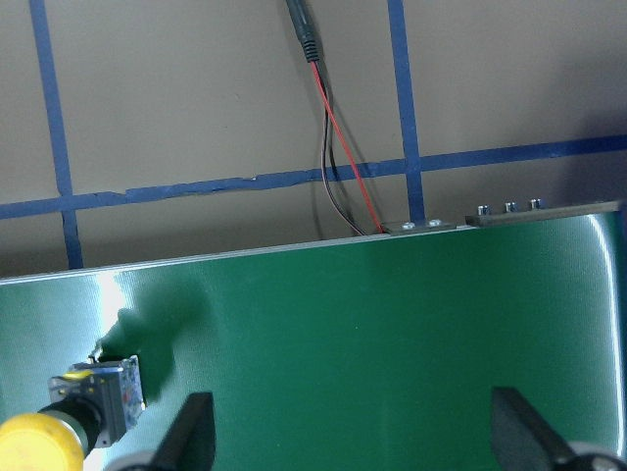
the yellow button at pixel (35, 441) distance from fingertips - 13.9 cm
